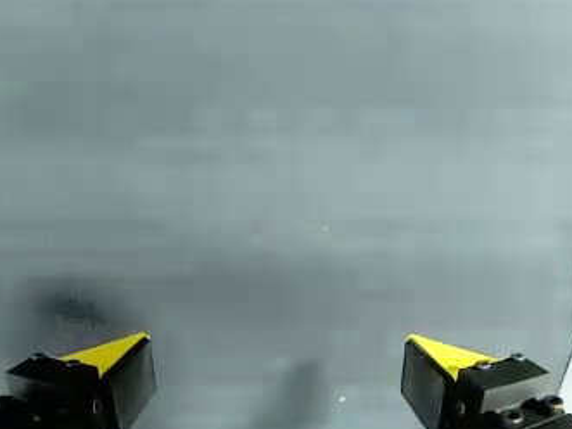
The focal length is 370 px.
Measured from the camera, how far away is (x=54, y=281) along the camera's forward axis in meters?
0.135

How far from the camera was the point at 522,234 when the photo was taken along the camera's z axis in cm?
18.4

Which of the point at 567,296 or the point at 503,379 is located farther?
the point at 567,296

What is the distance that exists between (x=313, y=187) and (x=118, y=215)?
84mm

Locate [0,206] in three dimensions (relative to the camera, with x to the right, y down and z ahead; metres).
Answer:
(-0.129, -0.003, 0.129)

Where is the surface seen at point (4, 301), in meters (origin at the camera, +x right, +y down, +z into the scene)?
(-0.130, 0.041, 0.129)

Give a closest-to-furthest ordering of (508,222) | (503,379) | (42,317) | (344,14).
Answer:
(503,379)
(42,317)
(344,14)
(508,222)

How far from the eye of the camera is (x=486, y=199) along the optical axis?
178 millimetres

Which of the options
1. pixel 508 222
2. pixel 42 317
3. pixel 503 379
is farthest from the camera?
pixel 508 222

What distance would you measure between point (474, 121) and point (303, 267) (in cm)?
12.2

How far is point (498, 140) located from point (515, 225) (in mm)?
50

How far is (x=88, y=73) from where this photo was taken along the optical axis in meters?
0.137

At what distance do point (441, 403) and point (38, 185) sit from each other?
16.8cm

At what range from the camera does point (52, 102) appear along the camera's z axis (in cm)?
13.3

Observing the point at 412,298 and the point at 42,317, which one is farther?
the point at 412,298

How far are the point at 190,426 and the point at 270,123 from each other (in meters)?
0.144

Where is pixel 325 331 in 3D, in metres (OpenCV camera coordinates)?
(0.018, 0.053, 0.160)

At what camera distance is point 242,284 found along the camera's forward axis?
152 mm

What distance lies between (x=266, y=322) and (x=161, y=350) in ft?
0.158

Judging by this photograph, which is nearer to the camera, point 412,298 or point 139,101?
point 139,101

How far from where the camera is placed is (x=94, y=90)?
5.42 inches

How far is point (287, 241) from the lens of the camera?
15.6 centimetres

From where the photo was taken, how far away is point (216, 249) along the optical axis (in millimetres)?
150
